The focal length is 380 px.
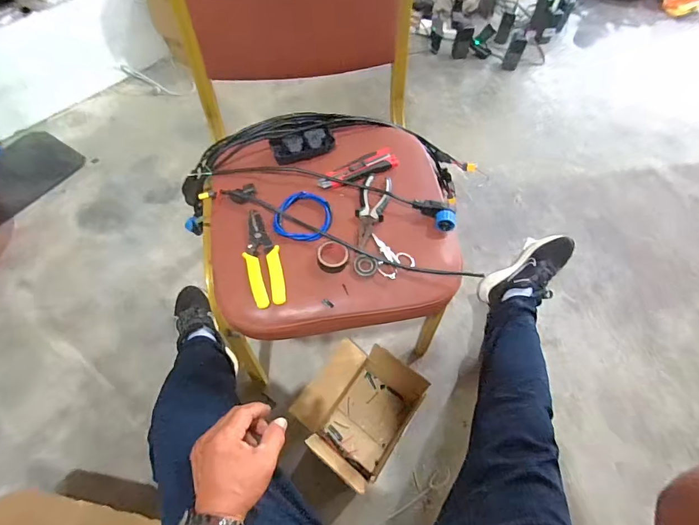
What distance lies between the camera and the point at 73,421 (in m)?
0.866

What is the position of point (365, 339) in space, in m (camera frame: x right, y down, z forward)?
(0.042, 0.195, 0.970)

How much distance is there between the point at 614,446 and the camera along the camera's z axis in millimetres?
862

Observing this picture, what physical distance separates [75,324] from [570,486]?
1241 mm

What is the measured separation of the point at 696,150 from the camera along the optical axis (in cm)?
124.5

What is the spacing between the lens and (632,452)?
857mm

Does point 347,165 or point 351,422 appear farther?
point 351,422

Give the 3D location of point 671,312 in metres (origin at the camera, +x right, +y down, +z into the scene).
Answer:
(0.859, 0.132, 1.003)

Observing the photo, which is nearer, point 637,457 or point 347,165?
point 347,165

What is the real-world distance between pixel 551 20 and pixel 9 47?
1871 millimetres

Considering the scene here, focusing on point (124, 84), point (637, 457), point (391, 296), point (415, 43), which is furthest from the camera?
point (415, 43)

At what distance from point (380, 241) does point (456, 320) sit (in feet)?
1.683

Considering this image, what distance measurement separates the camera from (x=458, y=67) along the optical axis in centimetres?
149.0

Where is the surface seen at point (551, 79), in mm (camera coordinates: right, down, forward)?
(761, -689, 1399)

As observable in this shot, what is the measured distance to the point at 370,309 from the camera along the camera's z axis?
544 millimetres

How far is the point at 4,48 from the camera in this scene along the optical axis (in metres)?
1.083

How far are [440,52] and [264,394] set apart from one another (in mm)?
1412

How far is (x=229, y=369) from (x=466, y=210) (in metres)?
0.801

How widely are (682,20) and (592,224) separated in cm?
128.0

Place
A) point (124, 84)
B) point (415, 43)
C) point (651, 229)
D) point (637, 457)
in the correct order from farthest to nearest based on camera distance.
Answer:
point (415, 43) → point (124, 84) → point (651, 229) → point (637, 457)

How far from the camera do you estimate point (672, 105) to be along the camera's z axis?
1.325 metres

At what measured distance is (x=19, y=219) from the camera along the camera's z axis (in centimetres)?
108.5

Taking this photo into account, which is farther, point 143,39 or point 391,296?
point 143,39
